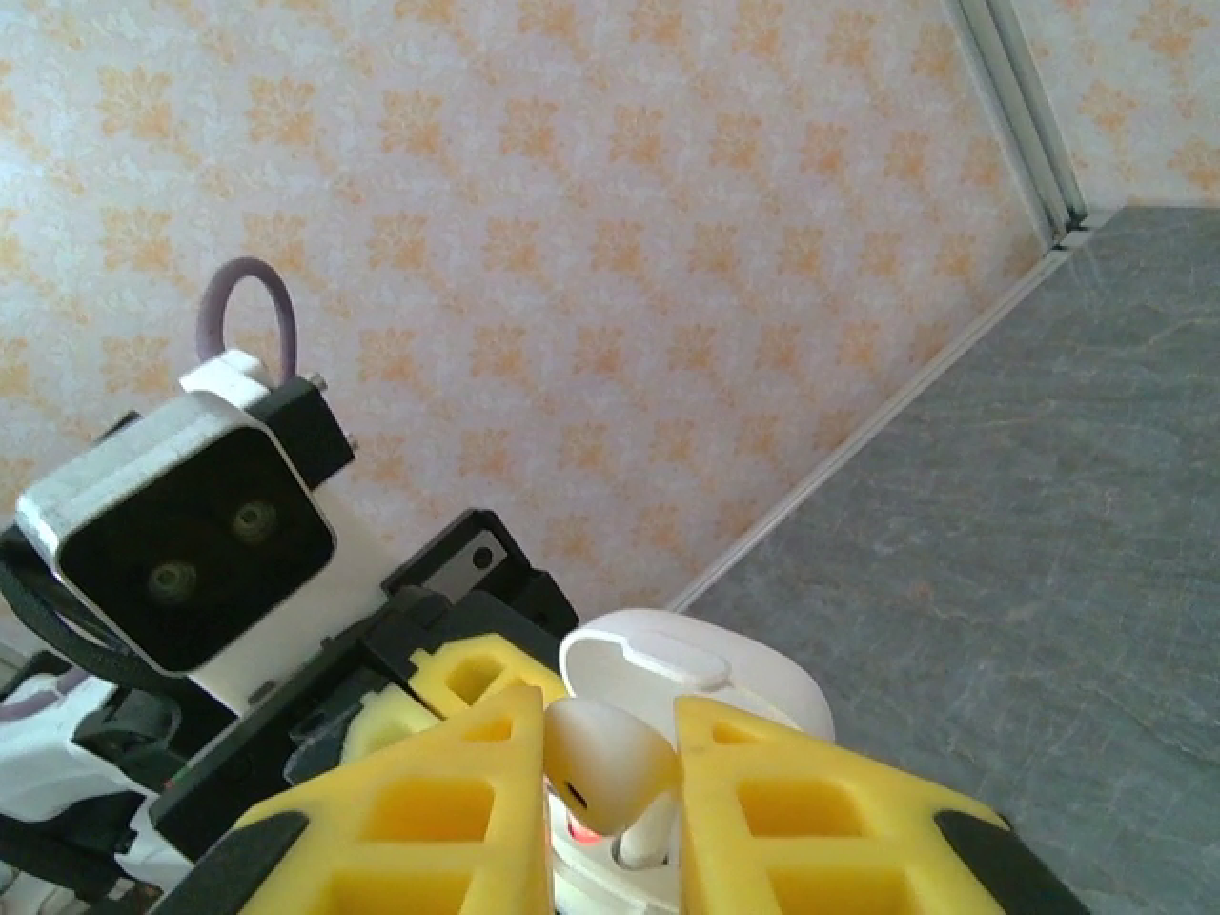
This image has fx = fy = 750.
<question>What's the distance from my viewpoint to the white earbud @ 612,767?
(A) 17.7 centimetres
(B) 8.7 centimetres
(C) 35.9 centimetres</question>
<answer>(B) 8.7 centimetres</answer>
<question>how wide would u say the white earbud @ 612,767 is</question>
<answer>1.4 centimetres</answer>
